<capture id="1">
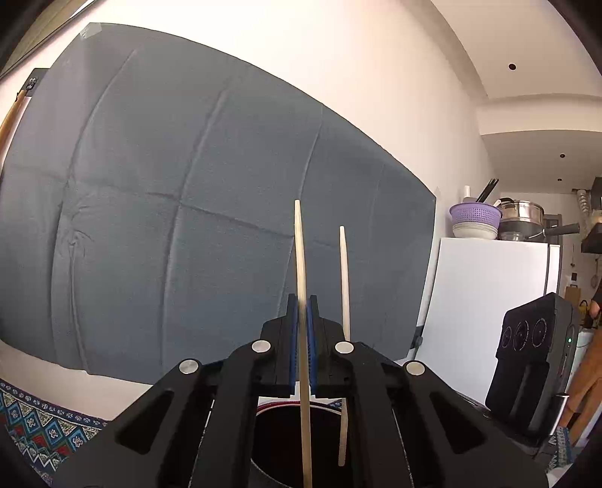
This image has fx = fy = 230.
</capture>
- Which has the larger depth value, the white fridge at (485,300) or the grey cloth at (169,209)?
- the white fridge
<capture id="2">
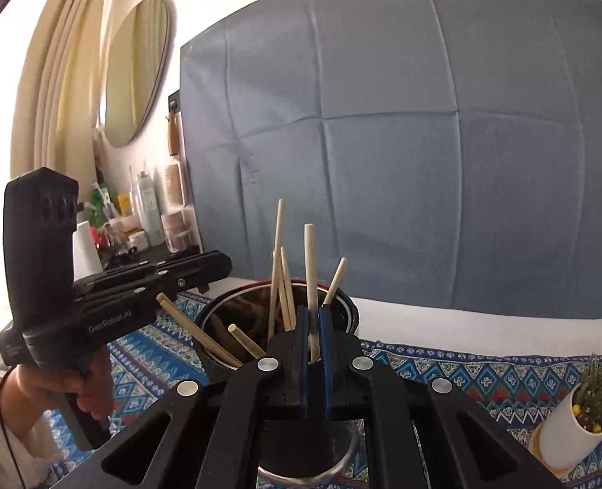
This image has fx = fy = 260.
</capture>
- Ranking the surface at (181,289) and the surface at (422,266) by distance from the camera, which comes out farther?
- the surface at (422,266)
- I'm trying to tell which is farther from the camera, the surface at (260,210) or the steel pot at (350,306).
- the surface at (260,210)
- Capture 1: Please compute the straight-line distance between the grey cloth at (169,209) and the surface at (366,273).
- 44.7 centimeters
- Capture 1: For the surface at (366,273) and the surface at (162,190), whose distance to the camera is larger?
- the surface at (366,273)
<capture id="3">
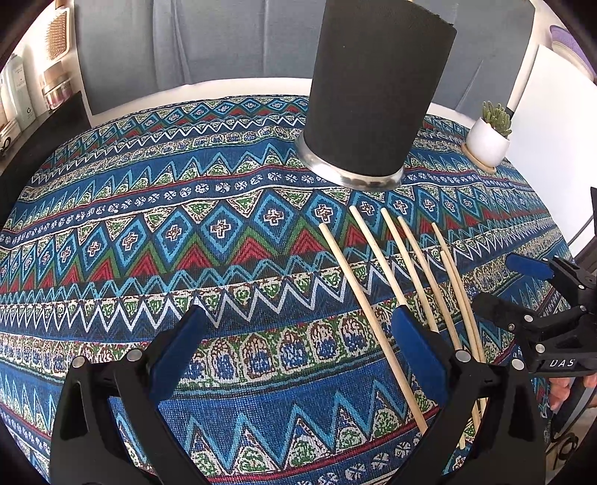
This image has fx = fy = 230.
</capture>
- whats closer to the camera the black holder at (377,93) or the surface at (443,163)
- the black holder at (377,93)
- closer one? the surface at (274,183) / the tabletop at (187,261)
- the tabletop at (187,261)
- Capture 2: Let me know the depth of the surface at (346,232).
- 42.1 centimeters
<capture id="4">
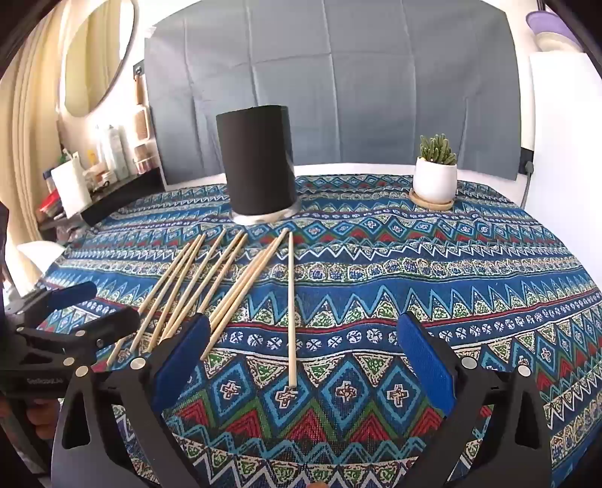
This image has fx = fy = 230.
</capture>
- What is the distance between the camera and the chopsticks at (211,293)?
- 20.4 centimeters
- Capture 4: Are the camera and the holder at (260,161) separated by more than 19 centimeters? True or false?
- true
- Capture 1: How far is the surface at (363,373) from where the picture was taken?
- 6.5 centimeters
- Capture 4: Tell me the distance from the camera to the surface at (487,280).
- 18.0 centimeters
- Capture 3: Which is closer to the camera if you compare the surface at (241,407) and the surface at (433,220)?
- the surface at (241,407)
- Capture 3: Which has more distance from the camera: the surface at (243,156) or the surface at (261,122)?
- the surface at (261,122)
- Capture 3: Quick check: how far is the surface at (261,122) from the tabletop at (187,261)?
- 19.2 centimeters
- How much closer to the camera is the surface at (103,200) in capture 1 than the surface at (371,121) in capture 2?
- 10.3 centimeters
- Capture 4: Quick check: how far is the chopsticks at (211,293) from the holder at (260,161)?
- 18.2 centimeters
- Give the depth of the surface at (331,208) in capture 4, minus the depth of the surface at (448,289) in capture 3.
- 20.9 centimeters
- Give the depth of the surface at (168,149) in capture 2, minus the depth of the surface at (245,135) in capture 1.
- 21.2 centimeters
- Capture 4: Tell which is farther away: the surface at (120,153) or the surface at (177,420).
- the surface at (120,153)
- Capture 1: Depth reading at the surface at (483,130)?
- 140.8 centimeters
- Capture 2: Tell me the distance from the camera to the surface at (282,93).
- 39.6 centimeters
